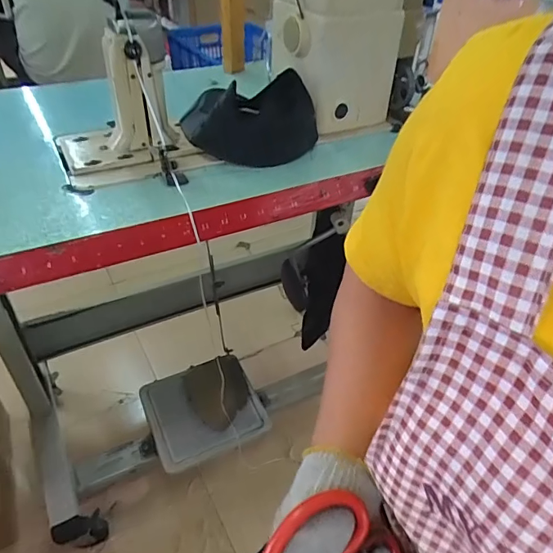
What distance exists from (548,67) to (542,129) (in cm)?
2.5

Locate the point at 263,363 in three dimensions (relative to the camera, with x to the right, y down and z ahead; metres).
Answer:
(-0.037, 0.253, 1.348)

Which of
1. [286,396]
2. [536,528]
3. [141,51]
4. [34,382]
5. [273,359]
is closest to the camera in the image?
[536,528]

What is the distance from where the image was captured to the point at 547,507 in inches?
7.31

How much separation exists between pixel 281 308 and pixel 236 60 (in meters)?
0.774

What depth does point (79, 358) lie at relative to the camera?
1.239 meters

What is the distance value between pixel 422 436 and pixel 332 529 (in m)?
0.097

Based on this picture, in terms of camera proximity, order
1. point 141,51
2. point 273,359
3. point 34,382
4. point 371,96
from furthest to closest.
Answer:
point 273,359 > point 34,382 > point 371,96 > point 141,51

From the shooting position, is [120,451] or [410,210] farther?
[120,451]

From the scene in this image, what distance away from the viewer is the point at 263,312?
151.2 cm

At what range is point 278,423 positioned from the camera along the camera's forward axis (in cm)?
112.9

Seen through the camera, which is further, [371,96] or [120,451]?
[120,451]

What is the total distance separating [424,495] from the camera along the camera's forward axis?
0.793ft

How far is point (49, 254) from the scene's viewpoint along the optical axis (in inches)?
19.62

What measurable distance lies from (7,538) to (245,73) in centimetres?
106.9

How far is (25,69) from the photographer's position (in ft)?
5.384

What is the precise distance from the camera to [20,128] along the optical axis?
0.777 metres

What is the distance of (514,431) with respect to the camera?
0.194 meters

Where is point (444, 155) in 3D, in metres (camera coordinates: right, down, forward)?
(0.079, -0.057, 0.218)

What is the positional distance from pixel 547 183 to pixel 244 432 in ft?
3.198

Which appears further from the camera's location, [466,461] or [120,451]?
[120,451]

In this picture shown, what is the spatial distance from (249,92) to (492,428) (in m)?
0.953

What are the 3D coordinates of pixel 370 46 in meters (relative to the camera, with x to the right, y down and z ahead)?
(0.138, -0.339, 0.684)
